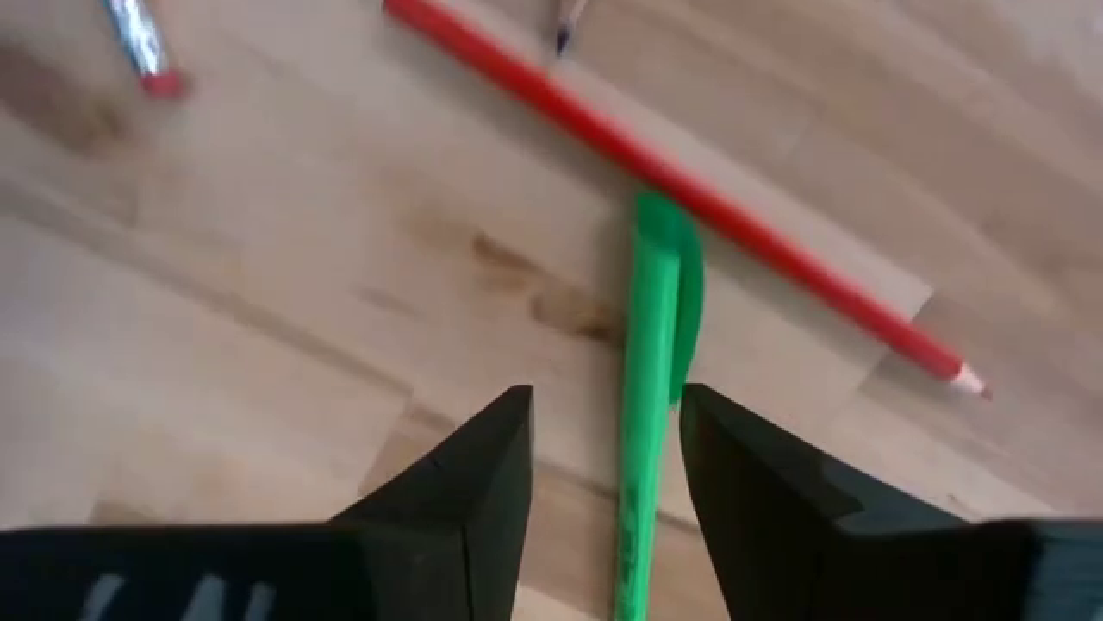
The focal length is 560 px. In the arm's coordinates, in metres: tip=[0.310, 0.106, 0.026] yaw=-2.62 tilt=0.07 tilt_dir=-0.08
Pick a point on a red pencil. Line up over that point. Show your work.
Red pencil: pixel (592, 131)
Going straight down, the gripper lands at: (611, 336)
Error right in the image ≈ -0.006 m
Error up in the image ≈ 0.051 m
Image right, in the arm's axes = (cos(yaw), sin(yaw)) = (cos(-2.62), sin(-2.62)) = (-0.867, -0.498)
Image up, in the arm's axes = (-sin(yaw), cos(yaw)) = (0.498, -0.867)
Move = error right × image right + error up × image up = -0.006 × (-0.867, -0.498) + 0.051 × (0.498, -0.867) = (0.031, -0.041) m
Goal = tip + move = (0.310, 0.106) + (0.031, -0.041) = (0.341, 0.065) m
Length of the move = √(0.031² + (-0.041)²) = 0.051 m
Already lined up (within 0.02 m)? 0.051 ≥ 0.02, so no
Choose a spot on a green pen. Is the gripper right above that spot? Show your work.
Green pen: pixel (667, 264)
Going straight down, the gripper lands at: (611, 336)
Error right in the image ≈ 0.012 m
Error up in the image ≈ 0.022 m
Image right, in the arm's axes = (cos(yaw), sin(yaw)) = (cos(-2.62), sin(-2.62)) = (-0.867, -0.498)
Image up, in the arm's axes = (-sin(yaw), cos(yaw)) = (0.498, -0.867)
Move = error right × image right + error up × image up = 0.012 × (-0.867, -0.498) + 0.022 × (0.498, -0.867) = (0.001, -0.025) m
Goal = tip + move = (0.310, 0.106) + (0.001, -0.025) = (0.311, 0.081) m
Length of the move = √(0.001² + (-0.025)²) = 0.025 m
Lined up (within 0.02 m)? 0.025 ≥ 0.02, so no
